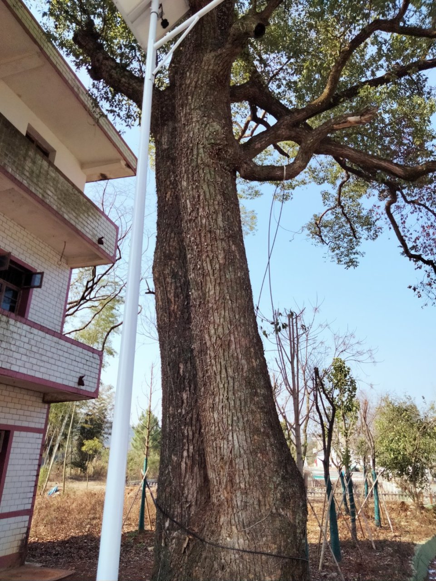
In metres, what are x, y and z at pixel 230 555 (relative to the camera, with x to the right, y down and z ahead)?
(0.08, 1.85, 3.08)

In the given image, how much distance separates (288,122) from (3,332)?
517 cm

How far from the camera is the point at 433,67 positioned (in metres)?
7.43

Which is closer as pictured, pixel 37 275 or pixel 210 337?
pixel 210 337

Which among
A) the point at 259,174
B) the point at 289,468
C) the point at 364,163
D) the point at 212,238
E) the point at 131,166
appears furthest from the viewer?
the point at 131,166

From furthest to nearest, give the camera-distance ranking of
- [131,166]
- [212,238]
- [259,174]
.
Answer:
[131,166]
[259,174]
[212,238]

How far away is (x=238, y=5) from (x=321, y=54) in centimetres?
179

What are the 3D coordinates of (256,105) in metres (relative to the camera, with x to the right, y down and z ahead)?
(0.62, -2.95, 7.02)

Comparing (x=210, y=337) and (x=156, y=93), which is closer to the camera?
(x=210, y=337)

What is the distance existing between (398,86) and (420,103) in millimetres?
508

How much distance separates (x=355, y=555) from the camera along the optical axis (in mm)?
8266

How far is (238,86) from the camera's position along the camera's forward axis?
258 inches

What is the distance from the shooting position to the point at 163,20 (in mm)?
4125

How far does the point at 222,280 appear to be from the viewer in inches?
155

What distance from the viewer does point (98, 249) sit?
9.51 meters

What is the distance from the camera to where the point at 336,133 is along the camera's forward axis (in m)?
7.88

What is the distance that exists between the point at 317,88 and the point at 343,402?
6.33 meters

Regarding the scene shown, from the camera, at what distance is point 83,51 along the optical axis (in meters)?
7.05

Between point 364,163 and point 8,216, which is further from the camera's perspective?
point 8,216

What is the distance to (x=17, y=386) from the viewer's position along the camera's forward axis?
822cm

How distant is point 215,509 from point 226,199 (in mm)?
2773

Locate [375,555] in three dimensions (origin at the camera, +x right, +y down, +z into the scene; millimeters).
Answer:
(3024, 5092, 8469)

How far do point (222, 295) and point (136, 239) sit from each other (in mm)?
1172
